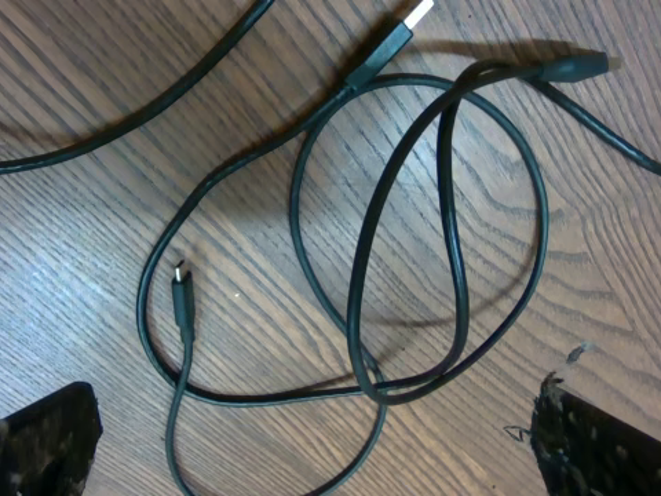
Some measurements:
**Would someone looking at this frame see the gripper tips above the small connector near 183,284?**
No

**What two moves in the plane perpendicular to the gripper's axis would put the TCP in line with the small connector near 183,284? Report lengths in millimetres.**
Left 60 millimetres, then down 30 millimetres

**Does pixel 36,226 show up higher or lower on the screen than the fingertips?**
Higher

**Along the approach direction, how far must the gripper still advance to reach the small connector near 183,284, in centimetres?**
About 10 centimetres

